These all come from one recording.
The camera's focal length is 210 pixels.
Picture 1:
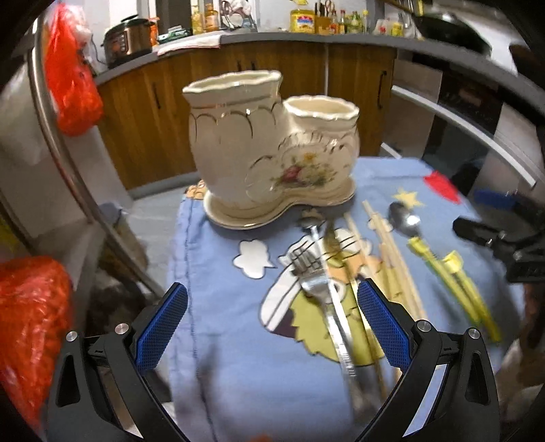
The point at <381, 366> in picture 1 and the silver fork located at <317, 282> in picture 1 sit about 0.097 m from each other.
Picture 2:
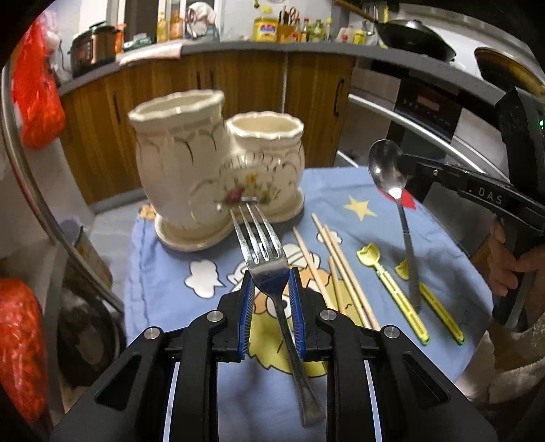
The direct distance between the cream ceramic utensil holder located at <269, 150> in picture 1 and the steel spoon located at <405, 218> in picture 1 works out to 0.182 m.
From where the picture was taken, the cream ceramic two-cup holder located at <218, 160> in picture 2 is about 0.160 m away.
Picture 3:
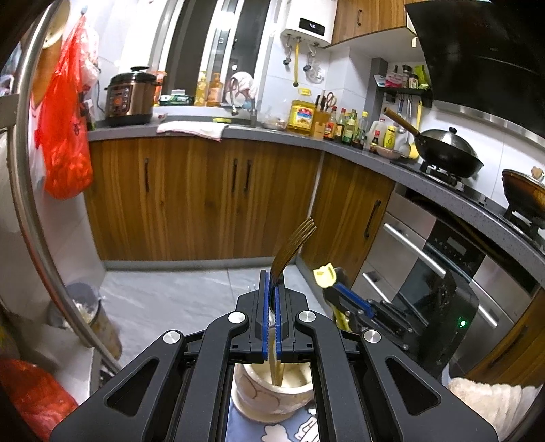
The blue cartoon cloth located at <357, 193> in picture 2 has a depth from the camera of 0.316 m.
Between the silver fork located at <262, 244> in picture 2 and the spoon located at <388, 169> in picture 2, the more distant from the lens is the spoon.
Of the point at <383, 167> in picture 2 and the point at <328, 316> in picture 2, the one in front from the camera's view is the point at <328, 316> in picture 2.
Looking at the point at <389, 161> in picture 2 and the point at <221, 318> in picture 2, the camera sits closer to the point at <221, 318> in picture 2.
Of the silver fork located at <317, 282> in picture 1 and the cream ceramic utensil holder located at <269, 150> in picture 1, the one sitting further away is the silver fork.
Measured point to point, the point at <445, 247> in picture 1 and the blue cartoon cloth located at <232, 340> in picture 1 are 0.258 m apart.
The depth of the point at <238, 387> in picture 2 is 0.127 m.
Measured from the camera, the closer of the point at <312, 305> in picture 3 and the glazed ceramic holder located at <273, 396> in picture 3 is the glazed ceramic holder located at <273, 396> in picture 3.
